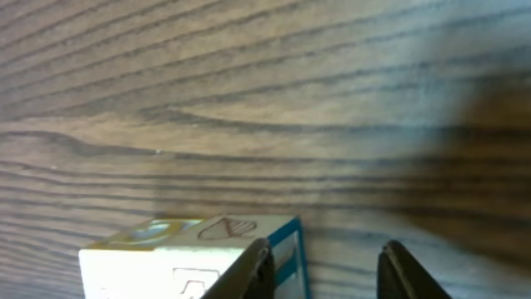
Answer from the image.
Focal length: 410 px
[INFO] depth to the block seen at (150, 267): 10.8cm
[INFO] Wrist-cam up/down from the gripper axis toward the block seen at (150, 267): down
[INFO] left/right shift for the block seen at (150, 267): left by 4.6cm
